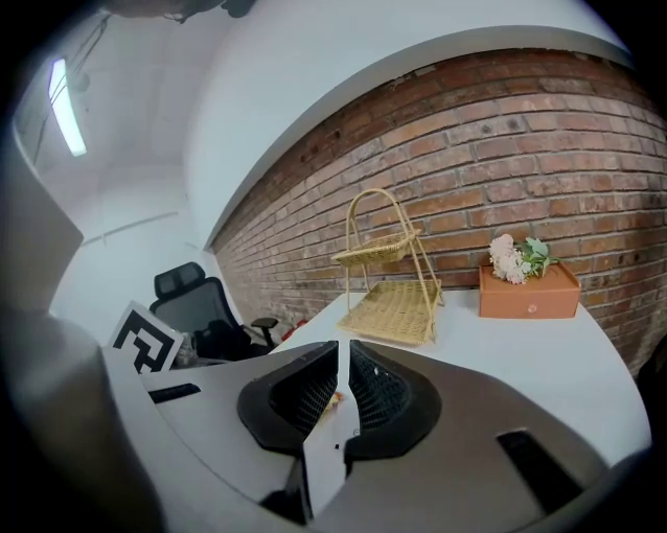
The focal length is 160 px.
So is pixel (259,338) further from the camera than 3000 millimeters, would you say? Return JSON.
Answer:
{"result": false}
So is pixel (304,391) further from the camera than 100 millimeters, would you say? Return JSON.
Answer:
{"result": false}
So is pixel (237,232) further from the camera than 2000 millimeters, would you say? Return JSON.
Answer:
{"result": false}
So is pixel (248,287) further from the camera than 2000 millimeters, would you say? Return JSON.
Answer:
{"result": false}
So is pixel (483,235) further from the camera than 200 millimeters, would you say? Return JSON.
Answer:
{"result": true}
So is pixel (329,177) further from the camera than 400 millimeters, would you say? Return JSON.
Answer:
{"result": true}
